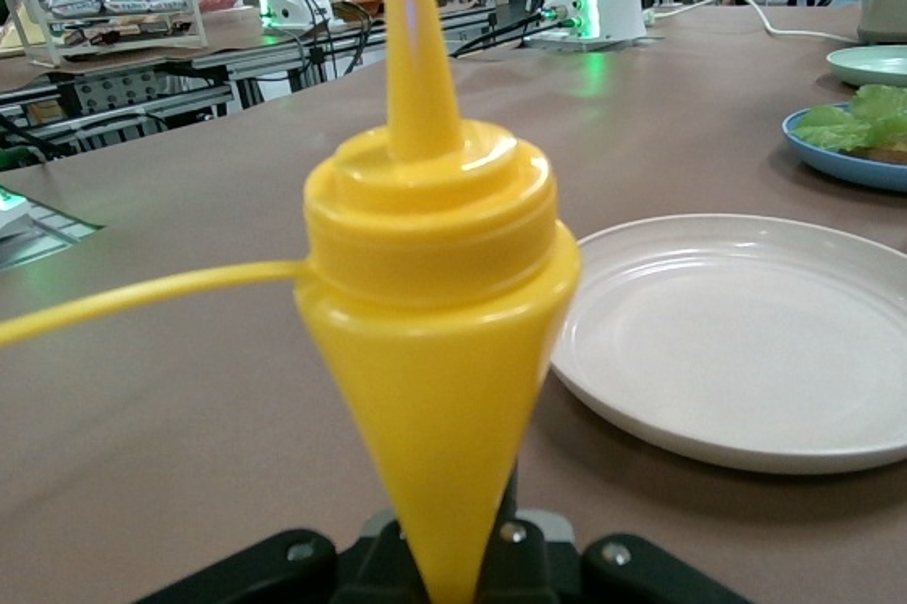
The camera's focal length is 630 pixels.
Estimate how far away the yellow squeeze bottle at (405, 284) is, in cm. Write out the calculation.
True size ≈ 3.9 cm
Endpoints: (310, 256), (558, 329)
Size in pixels = √((558 - 310)² + (329 - 256)²) = 259 px
Depth = focal length · true size / size in pixels = 630 · 3.9 / 259 = 9.5 cm
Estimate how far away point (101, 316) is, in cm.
35.1
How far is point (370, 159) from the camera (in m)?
0.09
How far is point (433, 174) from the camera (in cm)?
8.7
